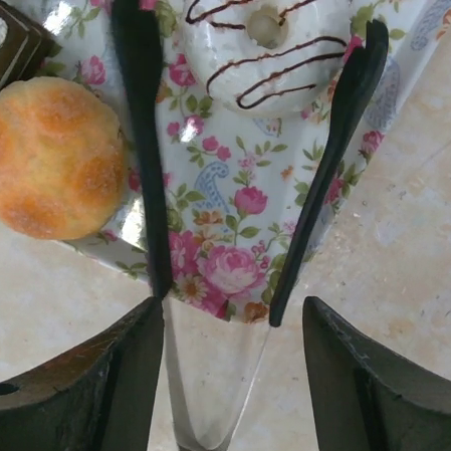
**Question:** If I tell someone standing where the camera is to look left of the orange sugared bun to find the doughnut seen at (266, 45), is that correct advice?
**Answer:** no

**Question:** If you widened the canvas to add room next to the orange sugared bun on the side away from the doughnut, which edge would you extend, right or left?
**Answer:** left

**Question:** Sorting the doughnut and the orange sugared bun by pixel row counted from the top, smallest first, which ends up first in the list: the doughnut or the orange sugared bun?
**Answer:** the doughnut

